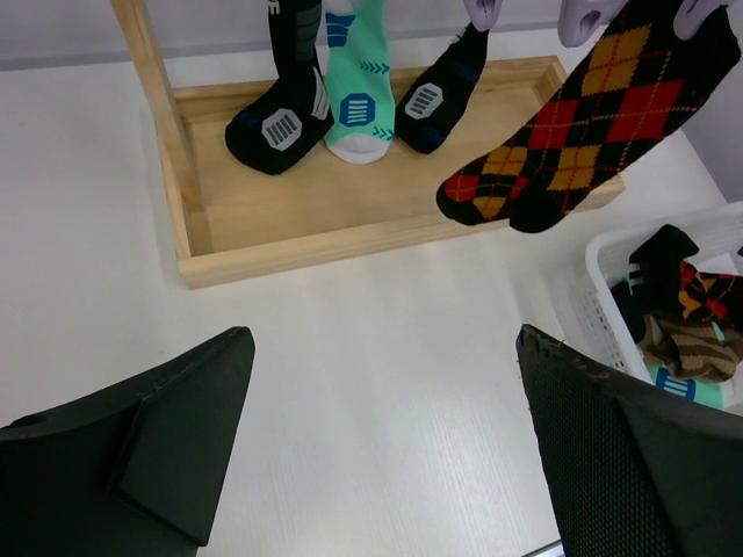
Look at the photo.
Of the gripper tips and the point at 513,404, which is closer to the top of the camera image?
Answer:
The gripper tips
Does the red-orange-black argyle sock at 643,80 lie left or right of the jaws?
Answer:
Right
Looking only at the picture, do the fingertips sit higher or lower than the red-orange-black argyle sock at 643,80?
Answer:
Lower
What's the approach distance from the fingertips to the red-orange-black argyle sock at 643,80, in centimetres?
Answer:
17.9 centimetres
